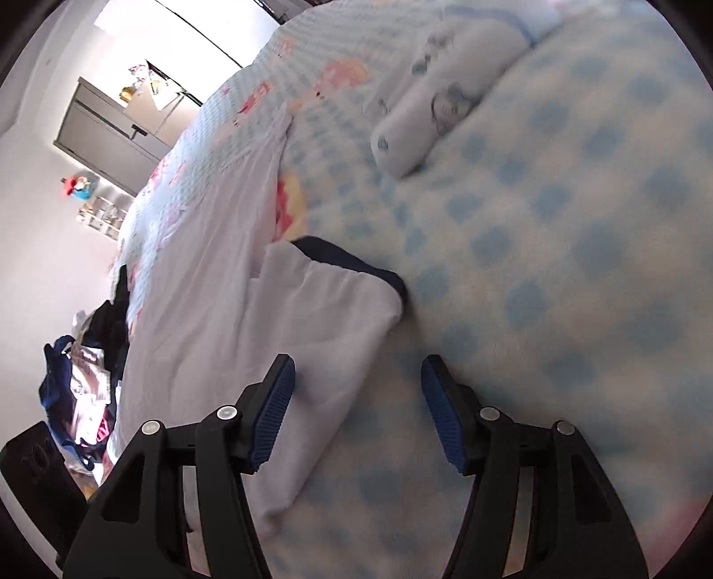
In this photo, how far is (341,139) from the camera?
21.6cm

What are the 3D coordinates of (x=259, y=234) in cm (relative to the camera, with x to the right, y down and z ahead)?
(-8.1, -5.0, 22.1)

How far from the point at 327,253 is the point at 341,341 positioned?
5.6 cm

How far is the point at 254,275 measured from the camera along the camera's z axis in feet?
0.66

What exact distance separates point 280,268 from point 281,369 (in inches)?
3.17

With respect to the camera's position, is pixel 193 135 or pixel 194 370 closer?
pixel 194 370

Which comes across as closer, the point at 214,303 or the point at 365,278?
the point at 365,278

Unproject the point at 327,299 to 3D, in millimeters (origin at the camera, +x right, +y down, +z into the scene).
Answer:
(-14, 4, 144)

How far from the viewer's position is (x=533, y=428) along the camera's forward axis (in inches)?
2.51

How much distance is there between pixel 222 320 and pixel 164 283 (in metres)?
0.24

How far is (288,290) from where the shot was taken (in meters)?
0.16

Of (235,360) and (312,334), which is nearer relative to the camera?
(312,334)

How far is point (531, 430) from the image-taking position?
0.06m

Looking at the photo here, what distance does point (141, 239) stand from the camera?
2.205ft

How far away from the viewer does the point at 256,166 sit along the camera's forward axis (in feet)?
0.99

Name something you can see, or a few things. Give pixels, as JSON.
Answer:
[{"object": "blue-and-white checked blanket", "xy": [556, 267]}]

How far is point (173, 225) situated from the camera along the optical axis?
17.97 inches

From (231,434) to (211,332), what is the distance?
0.16 meters
